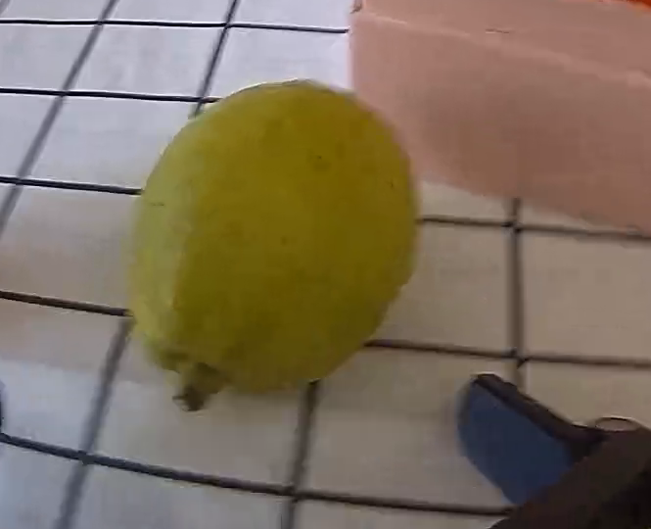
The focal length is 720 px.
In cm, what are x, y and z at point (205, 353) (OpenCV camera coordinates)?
(-2.2, 1.6, 13.3)

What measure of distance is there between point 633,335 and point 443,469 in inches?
2.40

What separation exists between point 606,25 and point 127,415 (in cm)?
13.8

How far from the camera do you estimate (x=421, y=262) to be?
18.6 cm

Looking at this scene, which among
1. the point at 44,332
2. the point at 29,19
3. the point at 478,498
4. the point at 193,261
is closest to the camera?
the point at 193,261

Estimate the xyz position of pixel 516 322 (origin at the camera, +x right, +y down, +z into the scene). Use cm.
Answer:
(4.7, 1.5, 17.7)

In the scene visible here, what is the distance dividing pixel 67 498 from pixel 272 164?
86 millimetres

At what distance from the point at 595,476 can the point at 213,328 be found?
7.4 centimetres

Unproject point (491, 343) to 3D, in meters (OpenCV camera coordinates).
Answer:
(0.040, 0.019, 0.173)

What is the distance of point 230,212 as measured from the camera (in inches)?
5.11

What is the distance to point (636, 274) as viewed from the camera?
7.26 inches

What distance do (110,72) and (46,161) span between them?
0.042 meters

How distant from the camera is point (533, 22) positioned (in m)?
0.151

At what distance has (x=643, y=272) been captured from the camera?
18.4 cm

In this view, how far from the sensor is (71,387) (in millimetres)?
165

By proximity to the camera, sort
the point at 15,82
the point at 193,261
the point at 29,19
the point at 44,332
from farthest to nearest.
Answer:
the point at 29,19 → the point at 15,82 → the point at 44,332 → the point at 193,261

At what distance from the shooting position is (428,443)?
0.159 metres

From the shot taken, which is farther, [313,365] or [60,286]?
[60,286]

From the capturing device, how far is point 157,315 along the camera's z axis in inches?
5.24

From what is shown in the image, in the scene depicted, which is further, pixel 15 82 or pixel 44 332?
pixel 15 82

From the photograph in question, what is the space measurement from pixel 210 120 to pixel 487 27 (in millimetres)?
68

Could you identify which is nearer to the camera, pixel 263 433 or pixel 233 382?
pixel 233 382

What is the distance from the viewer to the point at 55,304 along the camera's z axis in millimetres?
178
